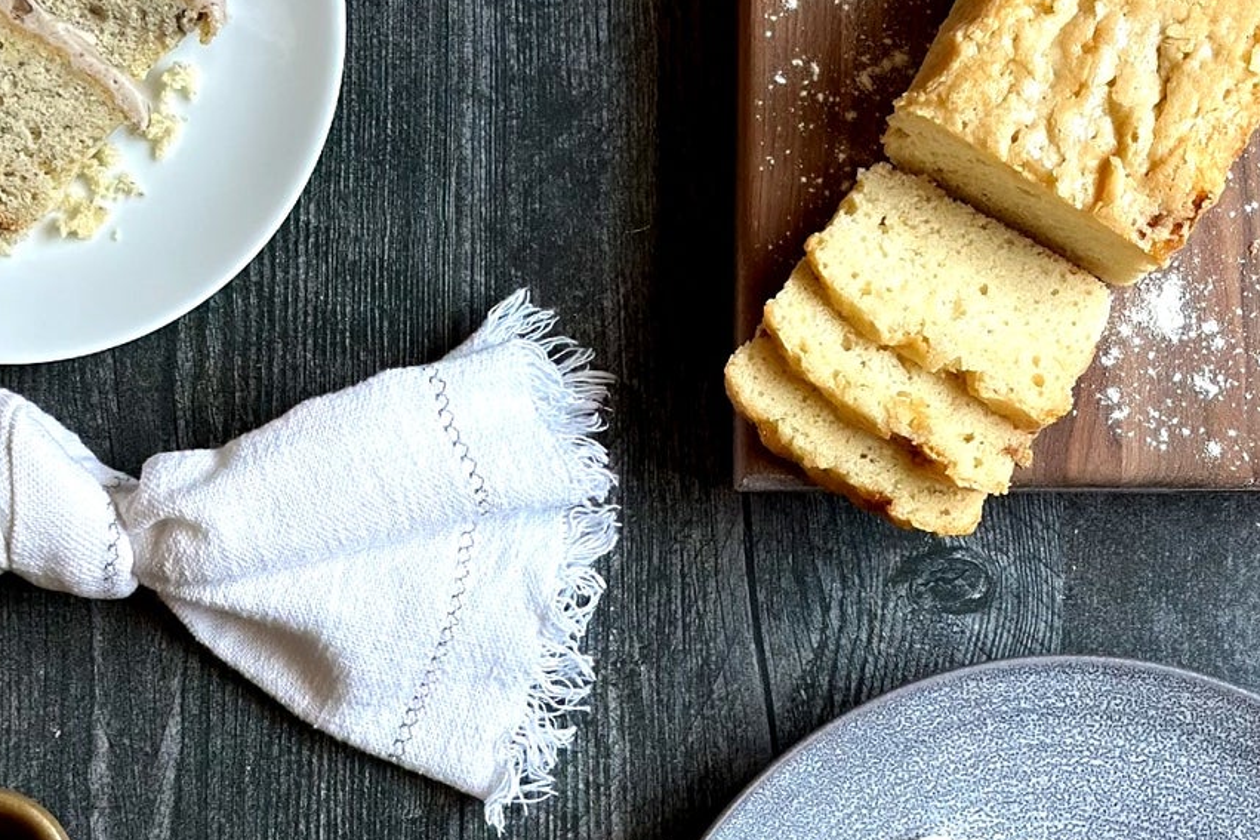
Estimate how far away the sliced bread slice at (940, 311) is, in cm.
109.7
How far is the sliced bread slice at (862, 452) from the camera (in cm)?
110.0
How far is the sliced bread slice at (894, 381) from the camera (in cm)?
109.3
